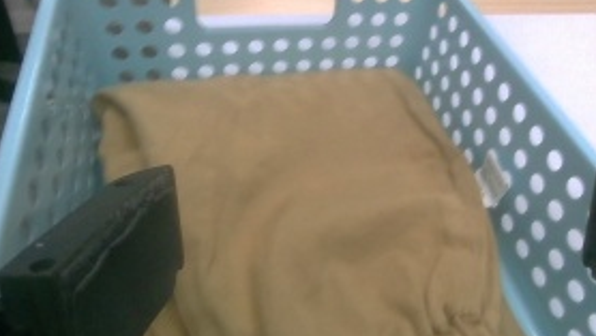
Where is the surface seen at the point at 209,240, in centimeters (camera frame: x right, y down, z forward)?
(-3.5, 2.9, 19.1)

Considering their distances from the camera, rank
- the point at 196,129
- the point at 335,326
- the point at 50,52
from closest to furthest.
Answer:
the point at 335,326
the point at 50,52
the point at 196,129

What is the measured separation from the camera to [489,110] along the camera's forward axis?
0.23 meters

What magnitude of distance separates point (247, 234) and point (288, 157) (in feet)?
0.18

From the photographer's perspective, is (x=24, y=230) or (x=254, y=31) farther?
(x=254, y=31)

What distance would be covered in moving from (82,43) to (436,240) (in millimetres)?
200

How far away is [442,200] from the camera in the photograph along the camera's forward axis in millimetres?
216

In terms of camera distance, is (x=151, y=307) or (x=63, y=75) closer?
(x=151, y=307)

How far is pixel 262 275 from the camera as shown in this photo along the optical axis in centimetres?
18.5

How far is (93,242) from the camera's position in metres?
0.07

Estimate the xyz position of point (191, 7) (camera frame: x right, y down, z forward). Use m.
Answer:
(-0.057, -0.087, 0.255)

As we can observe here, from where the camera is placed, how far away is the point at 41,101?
0.592 feet

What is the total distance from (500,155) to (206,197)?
14.2 centimetres

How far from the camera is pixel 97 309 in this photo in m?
0.07

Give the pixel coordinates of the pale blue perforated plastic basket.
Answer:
[526,125]

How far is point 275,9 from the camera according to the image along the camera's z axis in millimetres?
417

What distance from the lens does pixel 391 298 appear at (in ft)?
0.60

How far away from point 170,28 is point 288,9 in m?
0.18
